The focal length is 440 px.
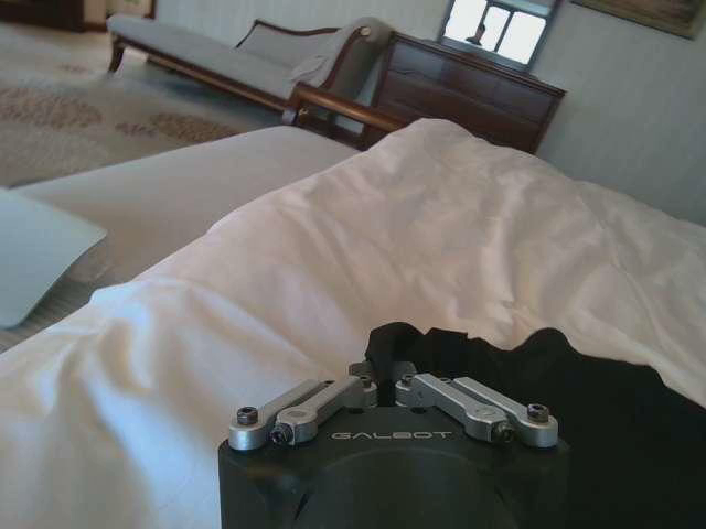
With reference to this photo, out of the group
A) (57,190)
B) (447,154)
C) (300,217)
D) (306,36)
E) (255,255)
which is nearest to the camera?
(255,255)

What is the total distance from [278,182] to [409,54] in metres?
2.086

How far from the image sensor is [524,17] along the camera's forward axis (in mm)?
2799

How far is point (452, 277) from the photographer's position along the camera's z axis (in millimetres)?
478

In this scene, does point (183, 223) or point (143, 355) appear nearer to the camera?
point (143, 355)

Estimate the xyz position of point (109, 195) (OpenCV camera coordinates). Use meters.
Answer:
(-0.419, -0.127, 0.743)

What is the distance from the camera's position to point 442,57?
2.653 meters

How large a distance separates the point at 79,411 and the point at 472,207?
0.611 meters

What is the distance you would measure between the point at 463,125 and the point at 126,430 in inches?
112.66

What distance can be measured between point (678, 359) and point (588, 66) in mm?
3018

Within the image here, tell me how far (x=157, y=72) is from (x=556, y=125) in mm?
3019

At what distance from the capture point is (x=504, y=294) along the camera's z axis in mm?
468

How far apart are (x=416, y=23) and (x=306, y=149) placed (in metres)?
2.205

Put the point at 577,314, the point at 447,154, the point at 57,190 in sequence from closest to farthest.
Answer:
the point at 577,314 → the point at 57,190 → the point at 447,154

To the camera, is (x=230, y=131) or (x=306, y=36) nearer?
(x=230, y=131)

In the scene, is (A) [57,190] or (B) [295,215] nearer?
(B) [295,215]

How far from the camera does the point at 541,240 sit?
0.658 m

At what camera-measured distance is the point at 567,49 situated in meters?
2.823

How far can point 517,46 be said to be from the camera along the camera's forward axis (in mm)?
2875

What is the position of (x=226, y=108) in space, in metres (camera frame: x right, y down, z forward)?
(-0.907, -1.152, 3.094)

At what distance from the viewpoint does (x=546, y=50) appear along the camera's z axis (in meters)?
2.856

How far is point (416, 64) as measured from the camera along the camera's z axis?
2709 millimetres

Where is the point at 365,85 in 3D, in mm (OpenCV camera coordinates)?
(81, -1273, 2992)
